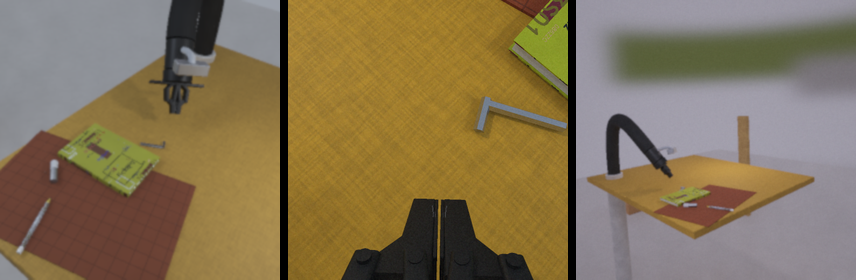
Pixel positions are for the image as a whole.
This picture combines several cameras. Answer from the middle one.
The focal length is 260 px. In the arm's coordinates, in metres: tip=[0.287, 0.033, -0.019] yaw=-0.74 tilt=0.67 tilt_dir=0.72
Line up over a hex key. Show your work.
Hex key: pixel (514, 113)
Going straight down, the gripper lands at: (432, 209)
Error right in the picture: about 0.049 m
Error up in the picture: about 0.059 m
Picture right, in the arm's axes = (cos(yaw), sin(yaw)) = (cos(-0.74), sin(-0.74)) = (0.738, -0.674)
Picture up, in the arm's axes = (-sin(yaw), cos(yaw)) = (0.674, 0.738)
Move = error right * picture right + error up * picture up = 0.049 * (0.738, -0.674) + 0.059 * (0.674, 0.738) = (0.076, 0.011) m
New position = tip + move = (0.287, 0.033) + (0.076, 0.011) = (0.363, 0.044) m
Distance to move = sqrt(0.076^2 + 0.011^2) = 0.077 m
Lined up before moving (within 0.02 m)? 0.077 >= 0.02, so no
